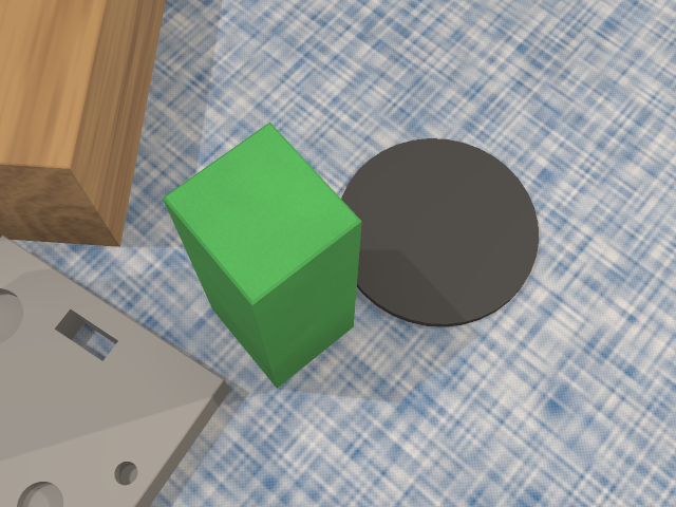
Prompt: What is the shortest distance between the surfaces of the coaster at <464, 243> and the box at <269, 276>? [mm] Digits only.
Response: 12

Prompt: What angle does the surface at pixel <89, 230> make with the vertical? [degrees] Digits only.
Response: 0

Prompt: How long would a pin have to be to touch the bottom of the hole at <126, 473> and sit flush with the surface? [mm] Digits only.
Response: 9

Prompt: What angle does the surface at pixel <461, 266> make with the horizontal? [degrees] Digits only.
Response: 0

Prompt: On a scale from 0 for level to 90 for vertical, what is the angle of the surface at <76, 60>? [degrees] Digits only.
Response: 0

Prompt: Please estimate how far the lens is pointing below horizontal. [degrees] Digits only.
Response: 68

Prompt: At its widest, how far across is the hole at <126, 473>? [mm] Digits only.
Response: 8

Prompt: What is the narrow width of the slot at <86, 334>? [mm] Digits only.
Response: 10

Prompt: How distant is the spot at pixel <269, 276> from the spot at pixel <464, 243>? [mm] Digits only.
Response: 137

